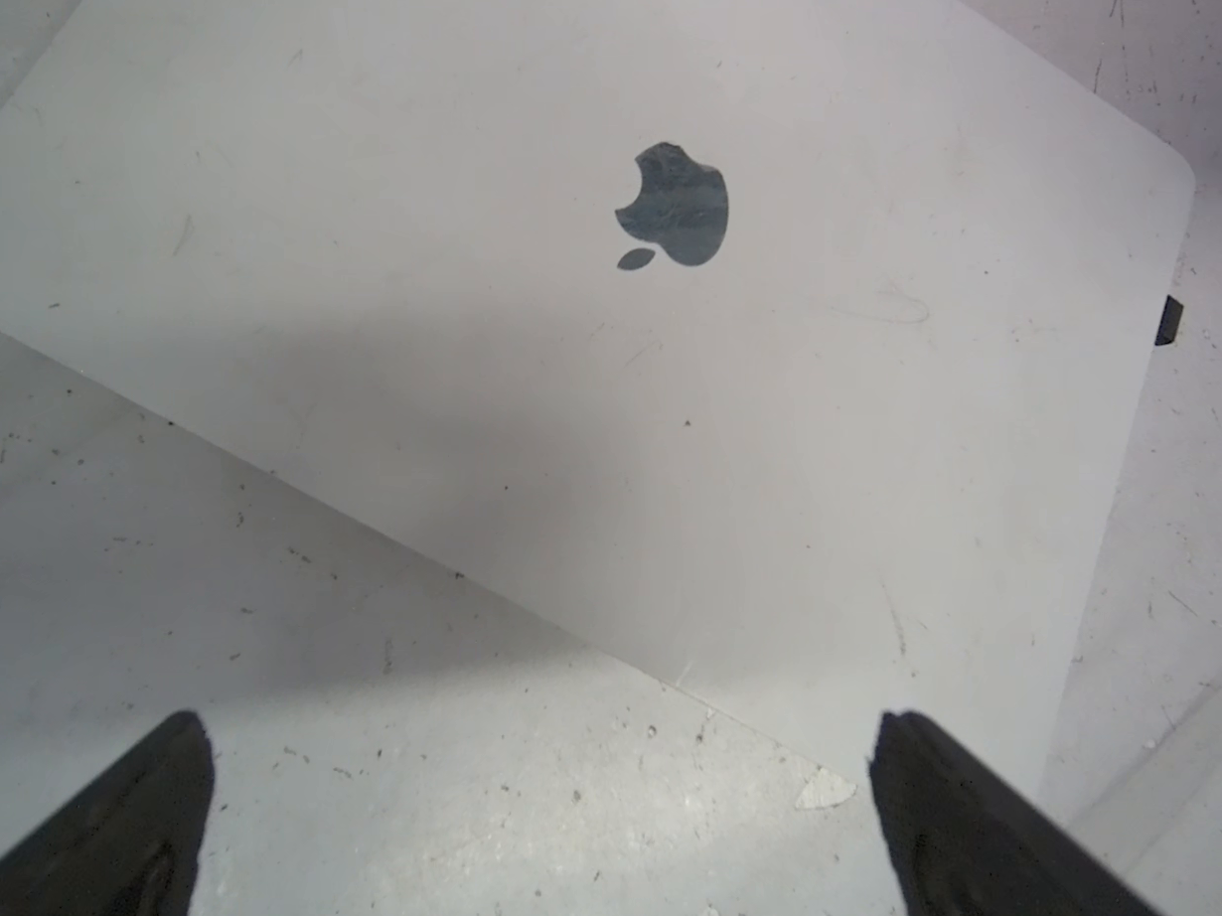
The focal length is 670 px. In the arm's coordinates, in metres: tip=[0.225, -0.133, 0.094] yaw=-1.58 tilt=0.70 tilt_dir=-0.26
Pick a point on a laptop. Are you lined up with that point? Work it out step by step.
Laptop: pixel (546, 353)
Spot straight below the gripper: (495, 652)
Gap right in the image ≈ 0.010 m
Gap up in the image ≈ 0.069 m
Image right, in the arm's axes = (cos(yaw), sin(yaw)) = (cos(-1.58), sin(-1.58)) = (-0.009, -1.000)
Image up, in the arm's axes = (-sin(yaw), cos(yaw)) = (1.000, -0.009)
Move = gap right × image right + gap up × image up = 0.010 × (-0.009, -1.000) + 0.069 × (1.000, -0.009) = (0.069, -0.011) m
Goal = tip + move = (0.225, -0.133) + (0.069, -0.011) = (0.294, -0.144) m
Length of the move = √(0.069² + (-0.011)²) = 0.070 m
Lined up (within 0.02 m)? 0.070 ≥ 0.02, so no
